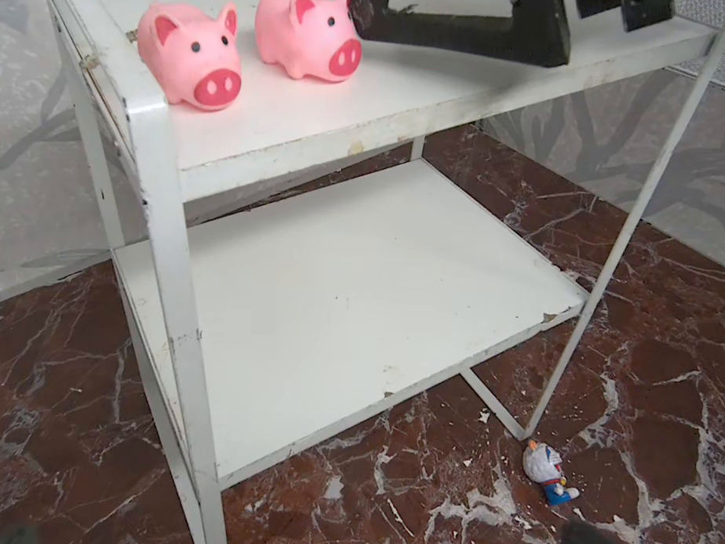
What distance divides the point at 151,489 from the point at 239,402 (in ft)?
0.617

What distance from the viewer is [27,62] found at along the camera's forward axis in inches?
18.89

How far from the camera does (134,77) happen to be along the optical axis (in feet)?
0.462

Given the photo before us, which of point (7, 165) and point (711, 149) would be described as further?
point (711, 149)

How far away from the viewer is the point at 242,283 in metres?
0.368

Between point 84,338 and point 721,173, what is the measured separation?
2.643 feet

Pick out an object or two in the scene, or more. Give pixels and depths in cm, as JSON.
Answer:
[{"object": "white shelf", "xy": [364, 290], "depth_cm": 37.6}]

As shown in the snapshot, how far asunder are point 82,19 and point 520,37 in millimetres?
147

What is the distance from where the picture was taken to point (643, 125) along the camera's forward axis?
79.5cm

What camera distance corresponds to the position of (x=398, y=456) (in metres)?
0.475

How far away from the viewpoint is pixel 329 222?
42.8cm

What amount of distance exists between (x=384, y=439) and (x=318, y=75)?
0.356 meters

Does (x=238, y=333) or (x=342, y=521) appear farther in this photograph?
(x=342, y=521)

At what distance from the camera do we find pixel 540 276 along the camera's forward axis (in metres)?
0.405

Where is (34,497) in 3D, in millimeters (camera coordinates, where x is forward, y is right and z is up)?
(407, -268, -171)

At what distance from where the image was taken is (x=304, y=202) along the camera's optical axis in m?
0.443

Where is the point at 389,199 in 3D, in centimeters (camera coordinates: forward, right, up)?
(45.7, 2.0, 5.9)

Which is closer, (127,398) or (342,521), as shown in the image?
(342,521)
